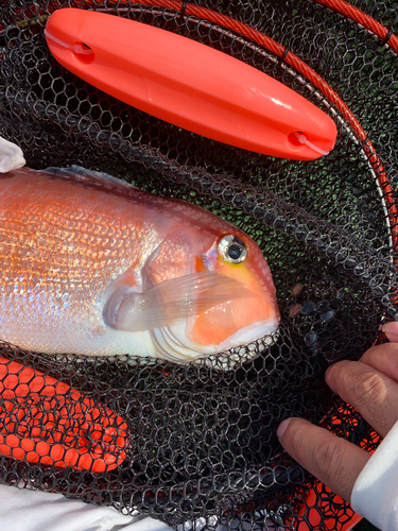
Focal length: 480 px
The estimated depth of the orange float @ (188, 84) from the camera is 24 centimeters.
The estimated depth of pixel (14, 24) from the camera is 28 centimeters.
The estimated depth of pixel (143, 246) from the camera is 28 centimeters.
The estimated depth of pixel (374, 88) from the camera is 29 centimeters.
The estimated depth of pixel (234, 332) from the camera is 27 centimeters.
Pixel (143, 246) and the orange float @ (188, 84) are 9 centimeters apart.
